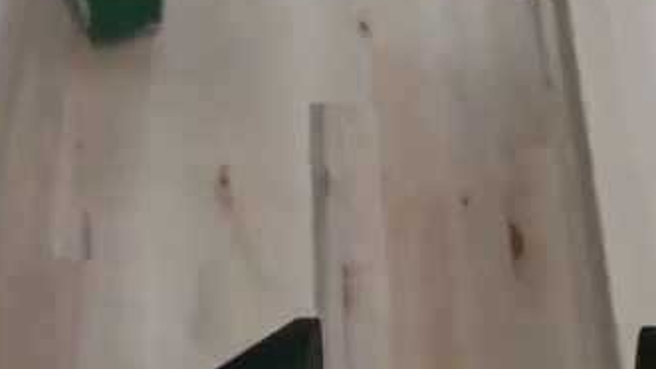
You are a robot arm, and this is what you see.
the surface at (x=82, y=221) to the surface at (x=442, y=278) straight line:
8.1 inches
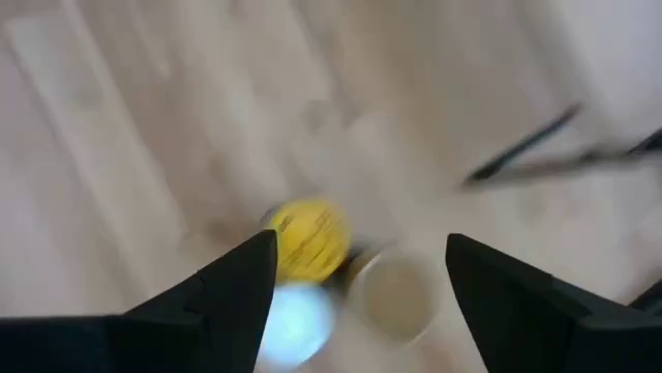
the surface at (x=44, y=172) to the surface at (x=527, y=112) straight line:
18.0 inches
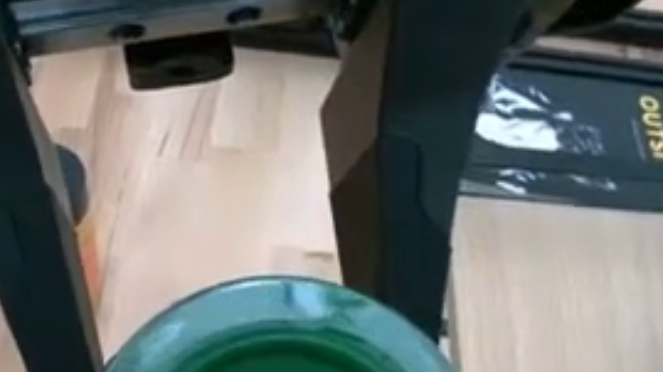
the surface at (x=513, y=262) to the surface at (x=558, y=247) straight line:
0.9 inches
